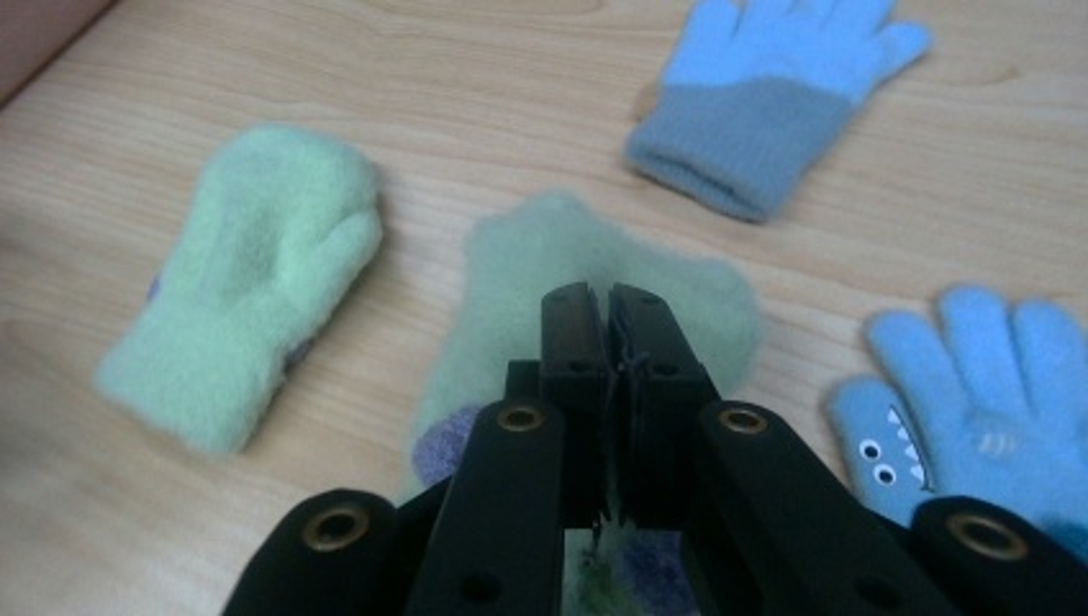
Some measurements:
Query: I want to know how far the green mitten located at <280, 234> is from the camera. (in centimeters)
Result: 18.6 cm, roughly.
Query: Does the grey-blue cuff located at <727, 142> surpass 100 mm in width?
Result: no
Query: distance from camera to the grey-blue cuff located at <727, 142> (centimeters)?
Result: Around 18.8 cm.
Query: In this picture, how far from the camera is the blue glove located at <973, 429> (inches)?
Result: Depth: 5.9 in.
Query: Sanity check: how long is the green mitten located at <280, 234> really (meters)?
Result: It's 0.108 m long.
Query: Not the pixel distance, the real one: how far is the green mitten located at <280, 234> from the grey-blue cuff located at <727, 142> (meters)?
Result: Close to 0.153 m.
